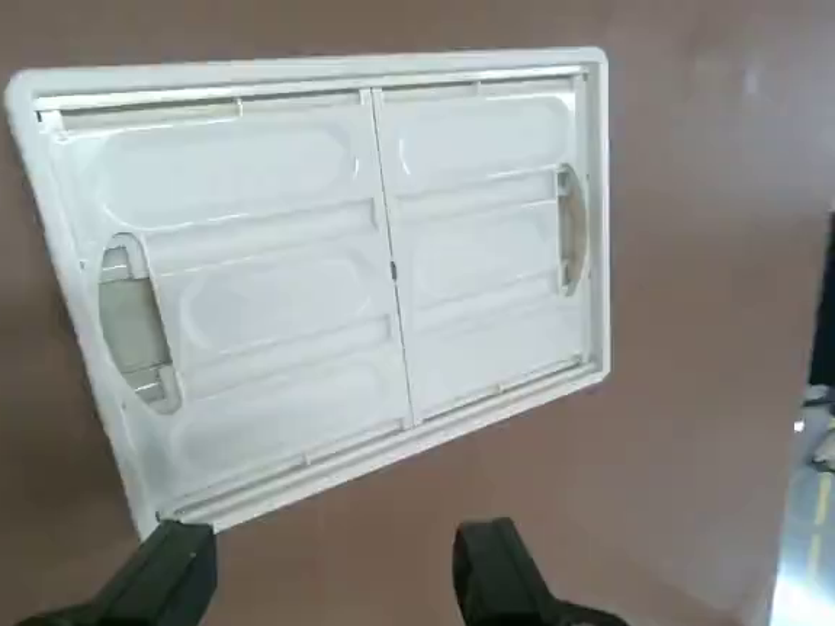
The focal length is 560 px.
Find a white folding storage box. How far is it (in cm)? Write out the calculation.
Pixel: (327, 276)
Endpoints: (305, 59), (323, 490)
Size in the image = √((323 − 305)² + (490 − 59)²) = 431 px
True size ≈ 28.1 cm
Depth = focal length × true size ÷ size in the image = 560 × 28.1 ÷ 431 = 36.5 cm
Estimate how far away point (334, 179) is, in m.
0.372
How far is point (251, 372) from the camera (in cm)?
37.3
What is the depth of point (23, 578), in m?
0.362
